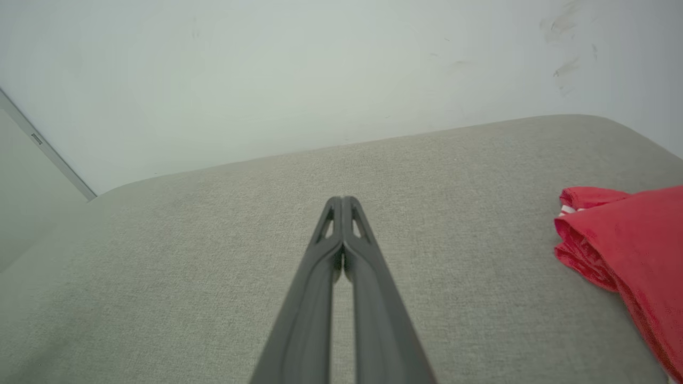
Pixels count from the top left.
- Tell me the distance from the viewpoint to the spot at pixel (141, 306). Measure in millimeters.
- 283 millimeters
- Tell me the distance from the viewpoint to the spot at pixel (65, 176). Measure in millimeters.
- 860 millimeters
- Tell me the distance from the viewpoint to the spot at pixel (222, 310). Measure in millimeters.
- 255 millimeters
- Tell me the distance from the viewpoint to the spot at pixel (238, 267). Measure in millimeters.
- 293 millimeters
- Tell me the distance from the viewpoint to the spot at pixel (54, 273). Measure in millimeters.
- 370 millimeters
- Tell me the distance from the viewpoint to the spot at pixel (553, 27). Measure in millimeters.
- 478 millimeters
